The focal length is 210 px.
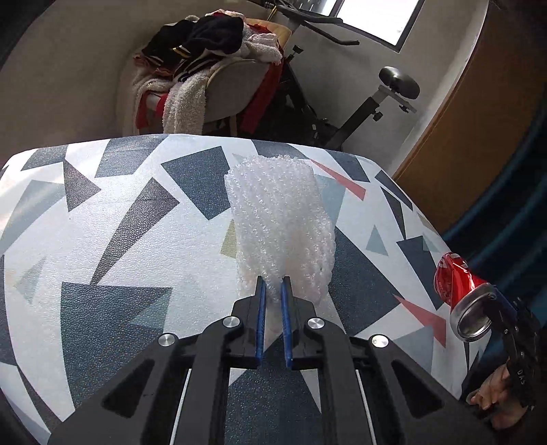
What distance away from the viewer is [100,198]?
187 millimetres

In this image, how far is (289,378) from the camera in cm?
14.3

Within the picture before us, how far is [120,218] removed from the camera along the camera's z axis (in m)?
0.18

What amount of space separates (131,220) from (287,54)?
1.09 meters

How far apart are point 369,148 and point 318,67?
22.34 inches

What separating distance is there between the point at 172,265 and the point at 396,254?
1.020ft

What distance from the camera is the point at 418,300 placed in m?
0.24

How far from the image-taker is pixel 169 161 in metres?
0.26

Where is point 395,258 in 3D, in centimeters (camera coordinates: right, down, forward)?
(19.1, 4.8, 28.3)

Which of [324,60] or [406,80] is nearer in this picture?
[406,80]

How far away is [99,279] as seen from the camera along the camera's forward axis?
0.14 metres

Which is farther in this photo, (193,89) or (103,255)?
(193,89)

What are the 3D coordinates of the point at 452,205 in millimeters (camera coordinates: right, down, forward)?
(603, -76, 508)

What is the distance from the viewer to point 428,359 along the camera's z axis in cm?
18.0

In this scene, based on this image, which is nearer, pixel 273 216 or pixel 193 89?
pixel 273 216

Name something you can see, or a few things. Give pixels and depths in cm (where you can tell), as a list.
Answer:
- white foam net sleeve (282, 226)
- patterned table (120, 240): 17.0 cm
- can (456, 277)

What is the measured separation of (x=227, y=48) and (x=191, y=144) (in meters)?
0.42

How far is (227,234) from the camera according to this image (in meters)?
0.22
